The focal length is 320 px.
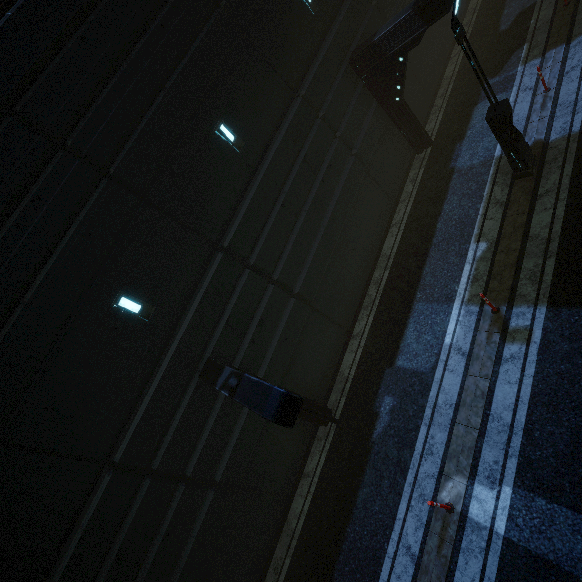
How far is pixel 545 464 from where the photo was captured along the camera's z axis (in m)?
6.40

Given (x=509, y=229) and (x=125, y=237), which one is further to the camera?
(x=509, y=229)

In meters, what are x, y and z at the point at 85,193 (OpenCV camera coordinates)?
(-4.56, -2.16, 7.13)

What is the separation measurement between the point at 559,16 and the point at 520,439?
1517 centimetres

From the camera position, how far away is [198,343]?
28.0ft

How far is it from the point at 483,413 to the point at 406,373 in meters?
2.32

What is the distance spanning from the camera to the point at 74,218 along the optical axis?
281 inches

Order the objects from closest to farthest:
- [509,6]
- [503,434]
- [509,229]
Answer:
[503,434], [509,229], [509,6]

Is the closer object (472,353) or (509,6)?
(472,353)

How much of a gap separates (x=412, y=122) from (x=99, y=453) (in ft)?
50.7

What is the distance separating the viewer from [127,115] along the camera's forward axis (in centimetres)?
761

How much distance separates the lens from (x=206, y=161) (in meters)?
8.95

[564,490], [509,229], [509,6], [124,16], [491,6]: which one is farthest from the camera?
[491,6]

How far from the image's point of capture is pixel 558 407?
6679mm

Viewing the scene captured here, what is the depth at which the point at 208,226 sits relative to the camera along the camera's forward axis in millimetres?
8958

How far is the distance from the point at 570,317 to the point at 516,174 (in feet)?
16.1

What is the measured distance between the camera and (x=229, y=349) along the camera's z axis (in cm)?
906

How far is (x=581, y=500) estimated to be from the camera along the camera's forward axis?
229 inches

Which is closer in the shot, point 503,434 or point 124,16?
point 503,434

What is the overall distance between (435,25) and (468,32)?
1848 millimetres

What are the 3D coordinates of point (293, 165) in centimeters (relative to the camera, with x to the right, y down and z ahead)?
(8, -416, 1069)

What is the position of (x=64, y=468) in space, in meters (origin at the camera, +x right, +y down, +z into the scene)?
(-5.00, 3.92, 6.97)

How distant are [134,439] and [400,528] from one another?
6812 millimetres
